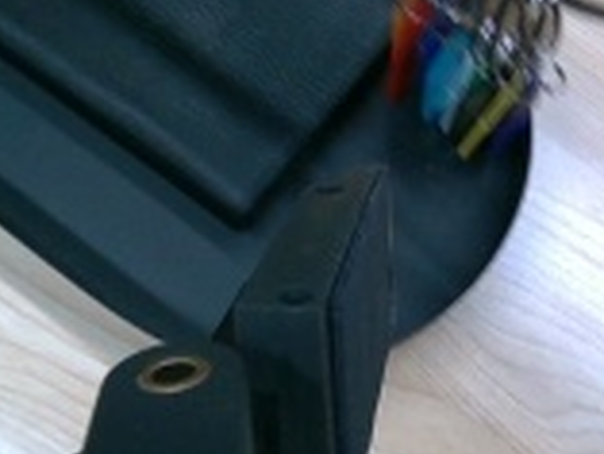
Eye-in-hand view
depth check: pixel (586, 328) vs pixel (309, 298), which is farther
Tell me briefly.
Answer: Pixel (586, 328), it's more distant.
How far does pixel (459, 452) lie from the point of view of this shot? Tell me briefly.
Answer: It's 10 inches away.
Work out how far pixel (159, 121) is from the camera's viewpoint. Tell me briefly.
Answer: 11 inches from the camera.
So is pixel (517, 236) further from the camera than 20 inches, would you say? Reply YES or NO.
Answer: NO.
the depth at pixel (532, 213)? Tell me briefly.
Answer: About 11 inches from the camera.
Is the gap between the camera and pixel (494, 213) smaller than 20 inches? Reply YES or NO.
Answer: YES.
